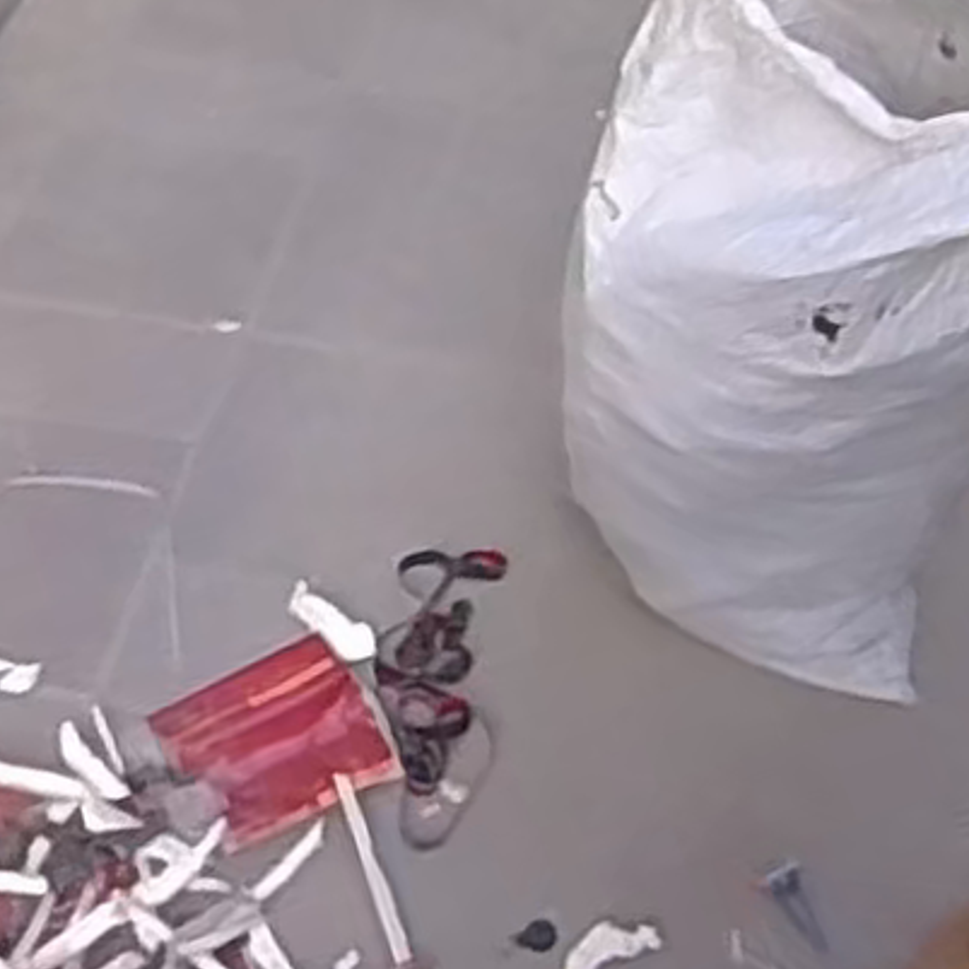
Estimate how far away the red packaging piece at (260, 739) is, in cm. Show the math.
Opposite edges: (183, 775), (367, 684)
True size ≈ 23.3 cm
Apparent size = √((367 − 183)² + (775 − 684)²) = 205 px
Focal length ≈ 1620 px
Distance = focal length × true size ÷ apparent size = 1620 × 23.3 ÷ 205 = 184.1 cm
